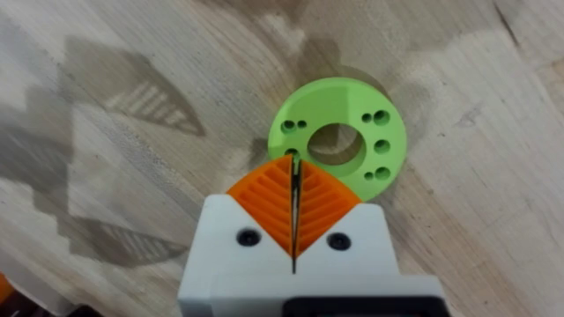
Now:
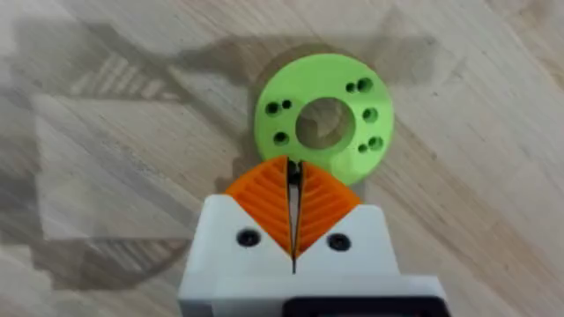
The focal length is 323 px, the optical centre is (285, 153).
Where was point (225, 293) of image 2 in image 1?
on the gripper
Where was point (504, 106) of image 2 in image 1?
[514, 155]
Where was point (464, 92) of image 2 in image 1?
[474, 136]
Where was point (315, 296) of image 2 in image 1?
on the gripper
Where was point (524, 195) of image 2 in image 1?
[518, 242]
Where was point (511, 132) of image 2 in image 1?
[516, 181]
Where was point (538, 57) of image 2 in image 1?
[561, 113]
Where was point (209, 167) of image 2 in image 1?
[215, 170]
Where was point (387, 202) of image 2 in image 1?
hidden
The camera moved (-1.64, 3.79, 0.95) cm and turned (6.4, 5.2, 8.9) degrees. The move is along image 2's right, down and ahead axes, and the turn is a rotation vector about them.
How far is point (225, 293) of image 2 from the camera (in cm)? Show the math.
Same point in image 1: it moves with the camera, so can't triangulate
Estimated depth ≈ 10.6 cm
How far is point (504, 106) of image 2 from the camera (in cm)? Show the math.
Same point in image 1: (514, 155)
Lens distortion: small
Without the rotation = (514, 155) rotated by (-6.4, -5.2, -8.9) degrees = (473, 159)
Parallax in y = 159 - 106 = 53 px
Pixels from centre = 159 - 153 = 6 px
Depth = (focal length × move down - pixels from centre × move ahead) / parallax = (323 × 3.79 - 6 × 0.95) / 53 = (1224.17 - 5.7) / 53 = 1218.47 / 53 = 23.0 cm
